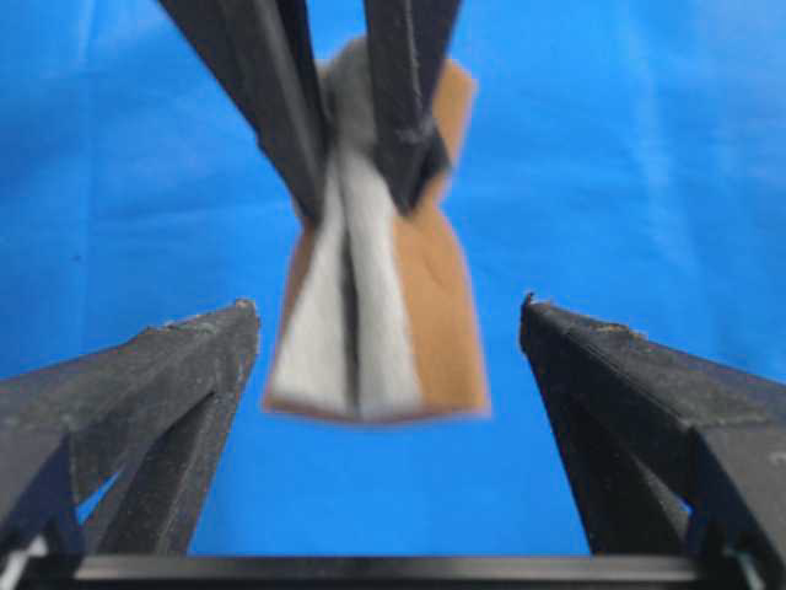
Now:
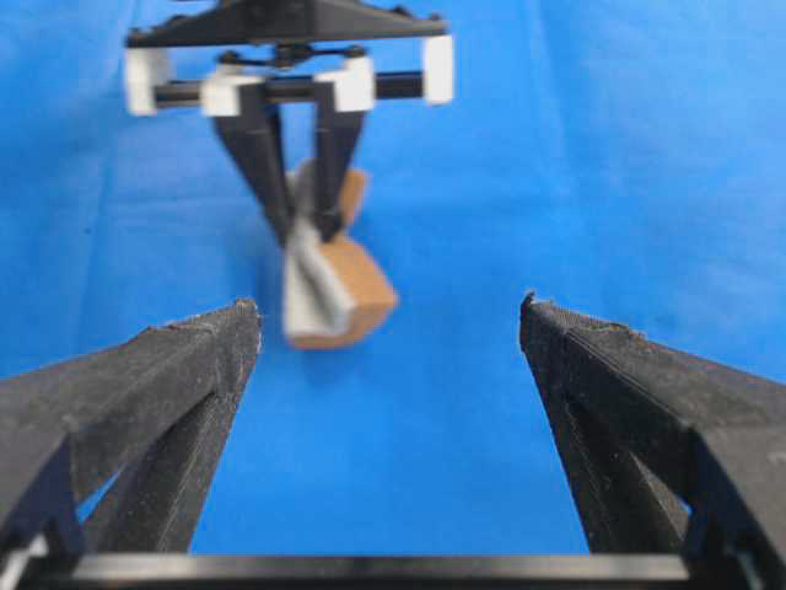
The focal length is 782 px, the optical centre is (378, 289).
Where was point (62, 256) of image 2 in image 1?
[57, 289]
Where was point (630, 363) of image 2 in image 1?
on the gripper
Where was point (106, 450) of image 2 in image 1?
on the gripper
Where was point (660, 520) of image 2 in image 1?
on the gripper
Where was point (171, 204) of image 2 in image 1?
[176, 217]
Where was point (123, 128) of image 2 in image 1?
[111, 118]
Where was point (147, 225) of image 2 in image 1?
[151, 245]
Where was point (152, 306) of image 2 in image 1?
hidden
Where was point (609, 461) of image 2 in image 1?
on the gripper
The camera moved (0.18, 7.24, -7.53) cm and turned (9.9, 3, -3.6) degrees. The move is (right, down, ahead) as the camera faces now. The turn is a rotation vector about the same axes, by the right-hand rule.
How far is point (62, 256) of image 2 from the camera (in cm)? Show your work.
In image 1: (57, 289)
Lens distortion: small
Without the rotation = (57, 289) rotated by (-9.9, -3, 3.6) degrees = (0, 405)
Disparity in y = 405 - 256 = 149 px
Pixels from centre = 405 - 289 = 116 px
Depth = (focal length * move down - pixels from centre * move ahead) / disparity = (782 * 7.24 - 116 * (-7.53)) / 149 = (5661.68 - (-873.48)) / 149 = 6535.16 / 149 = 43.9 cm
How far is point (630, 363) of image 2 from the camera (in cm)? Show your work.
In image 1: it moves with the camera, so can't triangulate
Depth by eye ≈ 11.7 cm
